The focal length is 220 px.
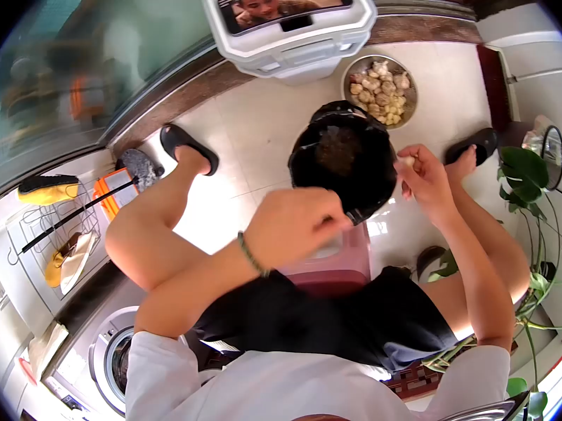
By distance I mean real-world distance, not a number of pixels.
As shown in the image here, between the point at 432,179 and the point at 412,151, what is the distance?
59mm

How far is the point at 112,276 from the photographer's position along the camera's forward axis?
1.852 ft

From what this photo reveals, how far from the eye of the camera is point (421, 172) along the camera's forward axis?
0.284m

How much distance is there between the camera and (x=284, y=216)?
0.713 feet

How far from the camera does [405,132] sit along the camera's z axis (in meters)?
0.533

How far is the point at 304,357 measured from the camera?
0.277 metres

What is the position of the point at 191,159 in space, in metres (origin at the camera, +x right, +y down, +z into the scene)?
(-0.294, -0.171, 0.659)

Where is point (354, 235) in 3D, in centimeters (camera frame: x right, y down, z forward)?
(22.1, 7.4, 62.1)

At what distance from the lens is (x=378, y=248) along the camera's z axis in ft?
2.391

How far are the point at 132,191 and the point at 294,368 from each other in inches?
34.28

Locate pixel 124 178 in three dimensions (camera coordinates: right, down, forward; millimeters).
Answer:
(-645, -137, 713)

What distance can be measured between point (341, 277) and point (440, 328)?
279mm

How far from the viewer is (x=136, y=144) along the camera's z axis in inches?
29.44

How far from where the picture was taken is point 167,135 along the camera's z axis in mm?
690

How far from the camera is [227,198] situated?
0.753 m
